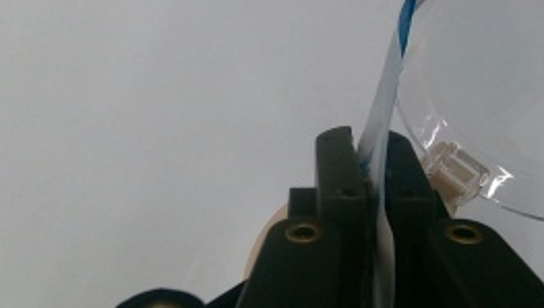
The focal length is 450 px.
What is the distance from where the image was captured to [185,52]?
0.897 feet

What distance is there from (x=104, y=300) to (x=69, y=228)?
0.137 ft

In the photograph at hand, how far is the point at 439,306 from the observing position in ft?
0.227

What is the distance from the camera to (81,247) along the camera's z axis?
240mm

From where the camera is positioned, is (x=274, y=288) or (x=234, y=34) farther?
(x=234, y=34)

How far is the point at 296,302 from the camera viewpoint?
6.1cm

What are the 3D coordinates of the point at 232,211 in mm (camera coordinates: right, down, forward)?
(-20, 31, 245)

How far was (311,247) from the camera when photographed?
74 mm

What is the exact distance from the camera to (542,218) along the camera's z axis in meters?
0.122

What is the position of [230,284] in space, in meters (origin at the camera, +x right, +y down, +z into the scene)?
(-0.021, 0.068, 0.233)

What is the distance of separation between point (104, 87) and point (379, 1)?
174 millimetres

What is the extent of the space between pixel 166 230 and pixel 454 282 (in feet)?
0.647

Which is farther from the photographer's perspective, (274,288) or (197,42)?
(197,42)

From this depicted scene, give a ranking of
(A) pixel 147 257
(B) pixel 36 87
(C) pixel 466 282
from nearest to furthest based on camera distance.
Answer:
1. (C) pixel 466 282
2. (A) pixel 147 257
3. (B) pixel 36 87

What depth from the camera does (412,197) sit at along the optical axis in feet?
0.278

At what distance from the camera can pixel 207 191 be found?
24.9 centimetres

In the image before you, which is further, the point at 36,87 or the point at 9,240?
the point at 36,87

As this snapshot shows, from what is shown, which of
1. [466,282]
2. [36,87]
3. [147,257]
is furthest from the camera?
[36,87]

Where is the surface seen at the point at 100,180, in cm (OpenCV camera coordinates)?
(-9.0, 1.5, 25.1)

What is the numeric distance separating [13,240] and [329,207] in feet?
0.698

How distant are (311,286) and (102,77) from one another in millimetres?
236

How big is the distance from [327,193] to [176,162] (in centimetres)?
17.7

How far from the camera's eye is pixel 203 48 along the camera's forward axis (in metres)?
0.274
